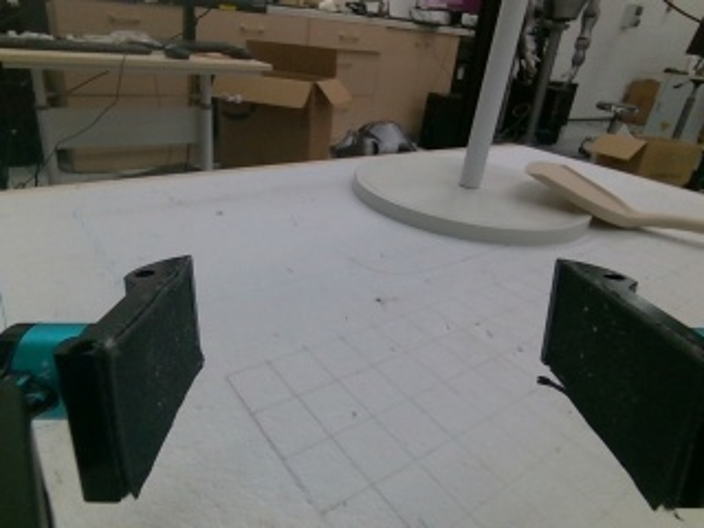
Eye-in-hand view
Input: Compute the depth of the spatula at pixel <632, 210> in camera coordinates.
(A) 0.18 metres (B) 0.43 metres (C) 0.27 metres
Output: B
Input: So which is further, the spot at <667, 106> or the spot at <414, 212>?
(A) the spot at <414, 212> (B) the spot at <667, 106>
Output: B
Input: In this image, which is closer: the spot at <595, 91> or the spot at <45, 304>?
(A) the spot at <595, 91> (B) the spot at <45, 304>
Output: B
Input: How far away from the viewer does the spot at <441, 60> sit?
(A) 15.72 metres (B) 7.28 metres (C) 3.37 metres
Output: C
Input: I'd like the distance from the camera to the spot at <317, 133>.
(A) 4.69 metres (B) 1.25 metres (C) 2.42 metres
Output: C
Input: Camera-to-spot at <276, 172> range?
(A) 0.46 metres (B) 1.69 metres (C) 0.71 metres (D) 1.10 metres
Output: A
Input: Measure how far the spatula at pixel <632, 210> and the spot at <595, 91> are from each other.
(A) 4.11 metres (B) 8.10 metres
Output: A
